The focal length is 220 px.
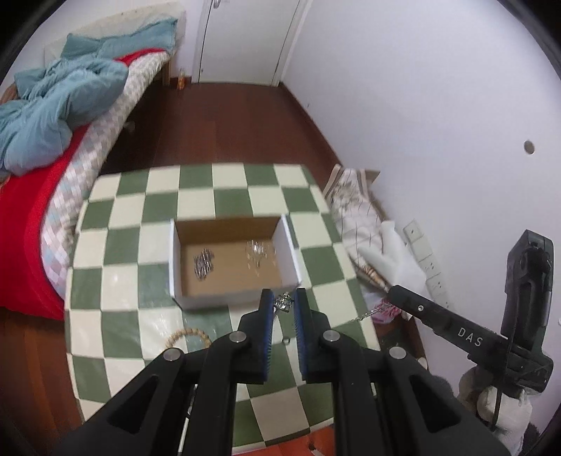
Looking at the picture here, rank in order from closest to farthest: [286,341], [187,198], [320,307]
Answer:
[286,341] < [320,307] < [187,198]

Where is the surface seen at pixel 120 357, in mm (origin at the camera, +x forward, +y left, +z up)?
(221, 249, -185)

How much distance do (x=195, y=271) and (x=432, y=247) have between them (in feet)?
2.85

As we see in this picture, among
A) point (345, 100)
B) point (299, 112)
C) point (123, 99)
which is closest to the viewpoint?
point (123, 99)

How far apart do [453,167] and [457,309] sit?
0.56m

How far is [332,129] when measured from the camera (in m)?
1.30

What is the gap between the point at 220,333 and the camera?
11.64 inches

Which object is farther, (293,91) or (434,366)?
(293,91)

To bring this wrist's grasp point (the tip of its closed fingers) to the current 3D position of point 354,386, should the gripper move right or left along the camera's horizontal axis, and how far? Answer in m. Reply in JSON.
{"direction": "right", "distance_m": 0.021}

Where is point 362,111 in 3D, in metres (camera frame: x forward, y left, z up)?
(1.004, -0.455, 0.716)

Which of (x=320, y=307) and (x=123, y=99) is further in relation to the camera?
(x=123, y=99)

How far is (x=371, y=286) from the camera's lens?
0.78 m

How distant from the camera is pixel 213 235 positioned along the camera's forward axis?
0.35 meters

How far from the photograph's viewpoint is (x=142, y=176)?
0.40 m

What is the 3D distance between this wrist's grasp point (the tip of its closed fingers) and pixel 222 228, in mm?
239

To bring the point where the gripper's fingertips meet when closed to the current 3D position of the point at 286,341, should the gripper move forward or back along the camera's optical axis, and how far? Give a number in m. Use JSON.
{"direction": "forward", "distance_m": 0.186}

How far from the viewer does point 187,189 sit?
0.41 meters

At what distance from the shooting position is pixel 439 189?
26.63 inches

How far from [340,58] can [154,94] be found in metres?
1.63

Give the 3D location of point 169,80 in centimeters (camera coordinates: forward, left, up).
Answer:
(149.4, 112.7, 156.7)

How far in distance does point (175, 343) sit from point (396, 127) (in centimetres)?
113.0

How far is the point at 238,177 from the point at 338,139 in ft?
3.45

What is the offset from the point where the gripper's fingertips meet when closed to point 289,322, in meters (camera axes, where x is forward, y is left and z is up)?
(0.204, -0.012, -0.104)

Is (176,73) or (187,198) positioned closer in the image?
(187,198)

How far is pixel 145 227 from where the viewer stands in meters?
0.34

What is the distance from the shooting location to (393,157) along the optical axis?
87.9cm

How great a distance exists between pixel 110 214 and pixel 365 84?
1305mm
